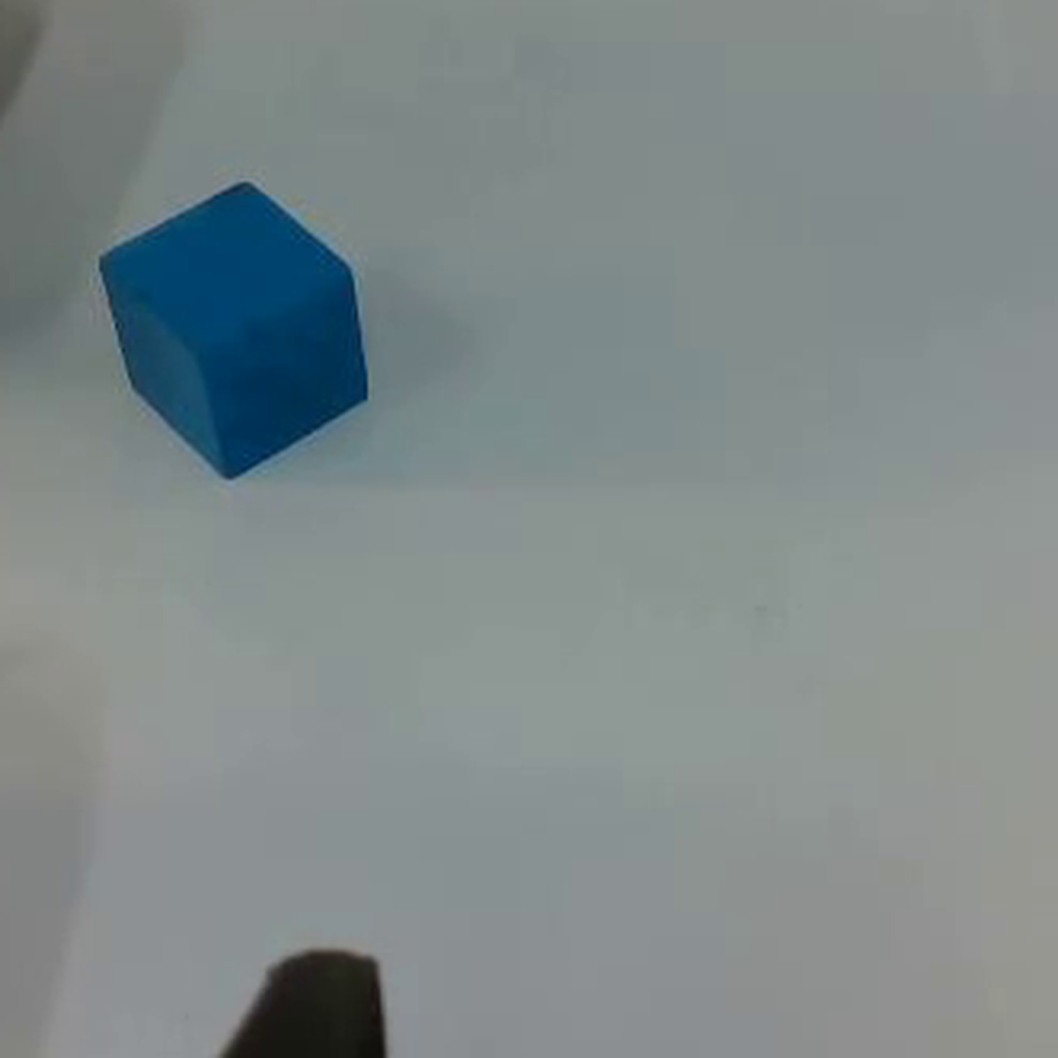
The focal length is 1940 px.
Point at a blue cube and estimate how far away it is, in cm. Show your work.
Location: (231, 308)
Edge pixels: (176, 216), (303, 434)
Size in pixels = sqrt((303 - 176)^2 + (434 - 216)^2) = 252 px
True size ≈ 6.7 cm
Distance from the camera = focal length * true size / size in pixels = 1940 * 6.7 / 252 = 51.6 cm
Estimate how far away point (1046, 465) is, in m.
0.514
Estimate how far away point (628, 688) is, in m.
0.474
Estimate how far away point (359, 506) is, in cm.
51.8
